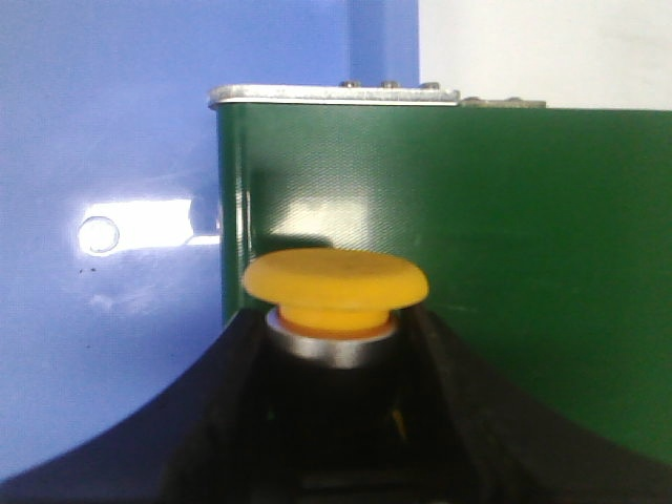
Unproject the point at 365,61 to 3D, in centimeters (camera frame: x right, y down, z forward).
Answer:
(1.3, -7.3, 22.5)

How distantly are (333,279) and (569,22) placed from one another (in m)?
0.215

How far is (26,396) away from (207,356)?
0.157 metres

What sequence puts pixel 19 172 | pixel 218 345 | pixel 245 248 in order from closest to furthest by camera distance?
1. pixel 218 345
2. pixel 245 248
3. pixel 19 172

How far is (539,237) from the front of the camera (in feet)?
0.593

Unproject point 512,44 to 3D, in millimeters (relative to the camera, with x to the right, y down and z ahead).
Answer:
(85, -88, 249)

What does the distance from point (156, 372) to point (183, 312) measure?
0.027 meters

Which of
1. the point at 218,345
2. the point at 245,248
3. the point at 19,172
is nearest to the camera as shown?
the point at 218,345

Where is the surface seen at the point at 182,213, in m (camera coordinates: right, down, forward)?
(-0.067, -0.006, 0.222)

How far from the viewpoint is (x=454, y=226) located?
175 millimetres

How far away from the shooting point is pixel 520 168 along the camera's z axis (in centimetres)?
17.9

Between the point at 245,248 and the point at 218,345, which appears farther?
the point at 245,248

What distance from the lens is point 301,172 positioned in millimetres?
166

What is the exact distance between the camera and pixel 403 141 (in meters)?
0.171

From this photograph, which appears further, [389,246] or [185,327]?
[185,327]

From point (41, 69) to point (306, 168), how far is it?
128 millimetres

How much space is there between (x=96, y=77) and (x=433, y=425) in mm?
195

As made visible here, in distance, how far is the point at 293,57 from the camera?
9.04 inches

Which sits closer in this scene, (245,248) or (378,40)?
(245,248)

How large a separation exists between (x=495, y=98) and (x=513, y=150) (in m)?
0.080

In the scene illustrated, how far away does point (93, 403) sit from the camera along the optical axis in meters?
0.216

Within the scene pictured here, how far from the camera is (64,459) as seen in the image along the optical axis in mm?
64

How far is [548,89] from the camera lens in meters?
0.252
